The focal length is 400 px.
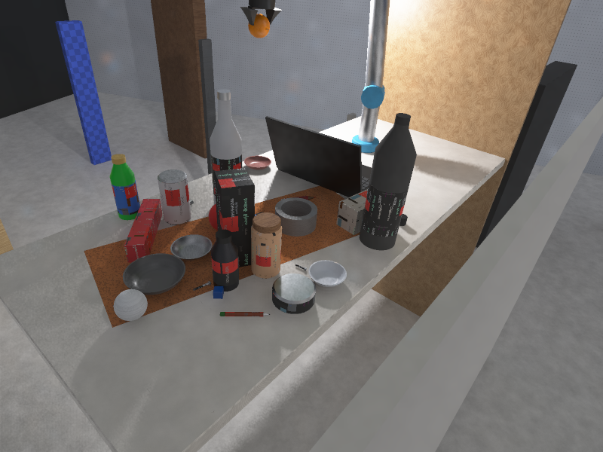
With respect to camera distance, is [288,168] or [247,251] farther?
[288,168]

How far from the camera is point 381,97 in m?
1.306

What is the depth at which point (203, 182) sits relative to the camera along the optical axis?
3.797 feet

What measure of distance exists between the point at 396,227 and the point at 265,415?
102.7cm

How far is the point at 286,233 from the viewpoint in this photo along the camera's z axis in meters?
0.964

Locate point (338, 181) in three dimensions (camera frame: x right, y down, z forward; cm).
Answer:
(10.5, -12.6, 111.7)

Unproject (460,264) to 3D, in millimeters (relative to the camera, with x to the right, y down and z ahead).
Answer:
(706, 169, 1753)

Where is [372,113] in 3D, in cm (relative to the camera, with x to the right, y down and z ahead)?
(24.4, -38.5, 135.4)

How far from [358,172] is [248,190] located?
15.29 inches

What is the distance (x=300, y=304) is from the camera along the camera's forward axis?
73.6 centimetres

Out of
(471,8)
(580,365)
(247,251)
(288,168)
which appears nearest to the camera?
(247,251)

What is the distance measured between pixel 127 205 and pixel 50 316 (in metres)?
0.323

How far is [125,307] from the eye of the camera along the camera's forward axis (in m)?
0.680

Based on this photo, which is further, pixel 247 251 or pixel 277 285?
pixel 247 251

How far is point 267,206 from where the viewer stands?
1.072 m

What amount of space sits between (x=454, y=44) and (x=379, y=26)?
1.236ft

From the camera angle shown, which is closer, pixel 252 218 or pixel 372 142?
pixel 252 218

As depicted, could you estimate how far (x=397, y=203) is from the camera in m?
0.869

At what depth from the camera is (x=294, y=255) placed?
2.955 ft

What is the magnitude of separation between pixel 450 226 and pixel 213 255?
126.2 cm

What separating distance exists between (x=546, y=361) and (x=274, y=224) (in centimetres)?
172.7

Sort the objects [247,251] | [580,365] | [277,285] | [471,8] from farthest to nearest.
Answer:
1. [580,365]
2. [471,8]
3. [247,251]
4. [277,285]

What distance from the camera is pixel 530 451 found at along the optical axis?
58.60 inches
